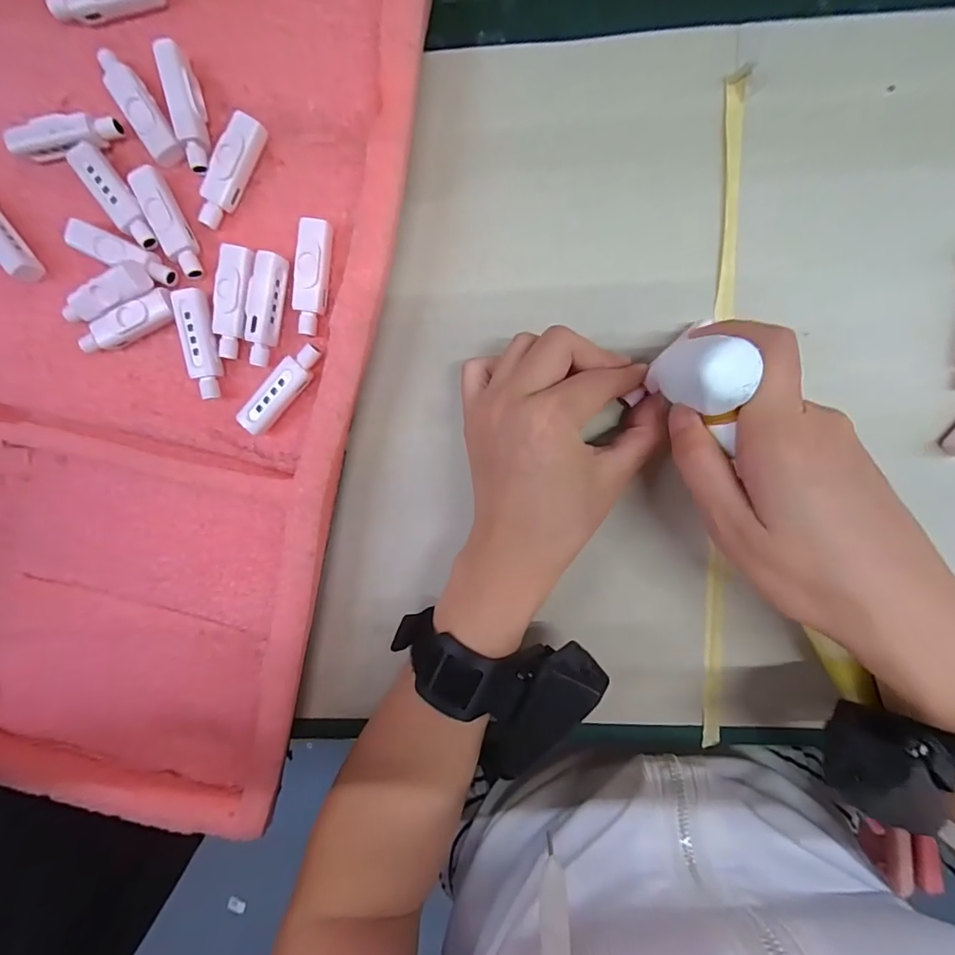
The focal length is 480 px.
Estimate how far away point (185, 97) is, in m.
0.237
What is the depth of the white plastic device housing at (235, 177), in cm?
24.7
